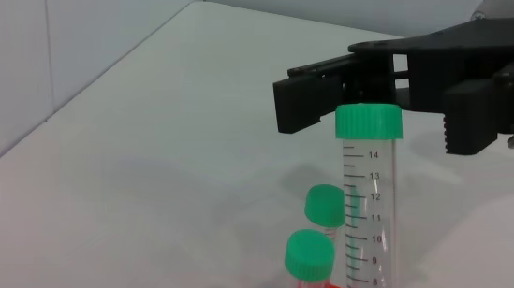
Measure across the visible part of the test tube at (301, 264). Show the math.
True size ≈ 1.9 cm
Opposite edges: (285, 262), (331, 269)
Size in pixels = √((331 − 285)² + (269 − 262)²) = 47 px
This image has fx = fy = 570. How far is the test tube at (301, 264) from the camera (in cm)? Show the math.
Depth = focal length × true size / size in pixels = 570 × 1.9 / 47 = 23.0 cm
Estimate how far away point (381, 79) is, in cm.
26.8
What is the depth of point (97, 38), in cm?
56.7
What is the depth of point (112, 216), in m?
0.416
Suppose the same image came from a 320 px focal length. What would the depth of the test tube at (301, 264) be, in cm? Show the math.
Depth = focal length × true size / size in pixels = 320 × 1.9 / 47 = 12.9 cm
